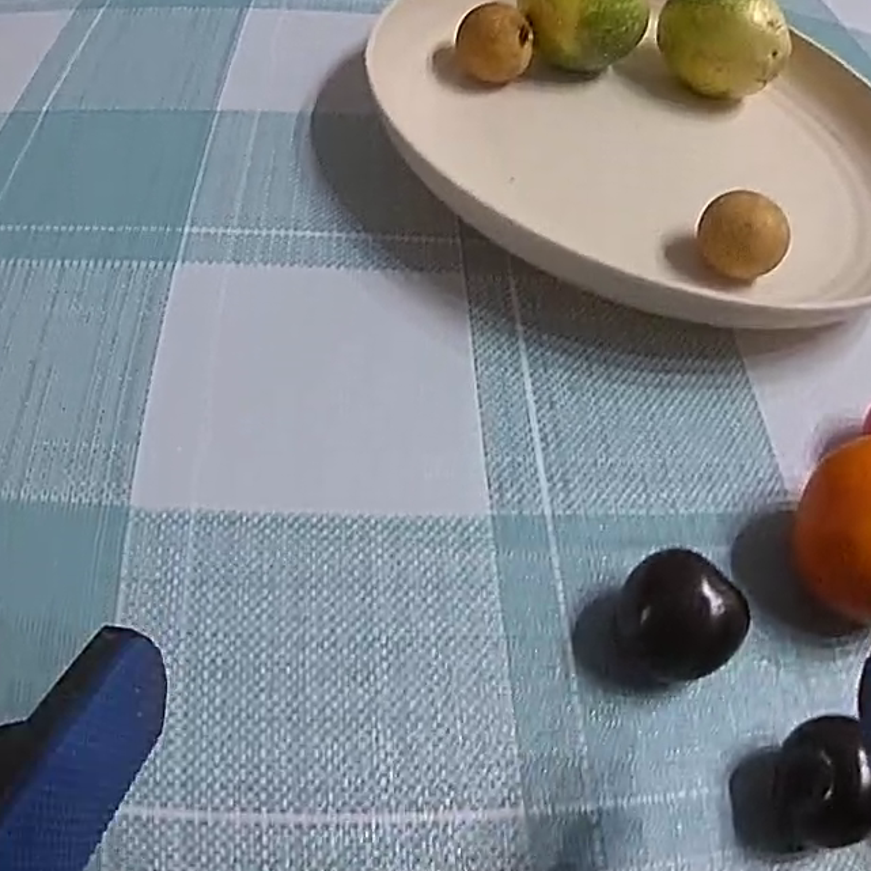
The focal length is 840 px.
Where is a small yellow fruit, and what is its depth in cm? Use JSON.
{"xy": [741, 233], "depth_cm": 21.9}
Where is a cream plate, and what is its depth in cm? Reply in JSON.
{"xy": [590, 178], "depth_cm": 25.4}
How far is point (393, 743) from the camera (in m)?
0.143
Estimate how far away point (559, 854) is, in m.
0.135
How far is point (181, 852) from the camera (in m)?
0.121
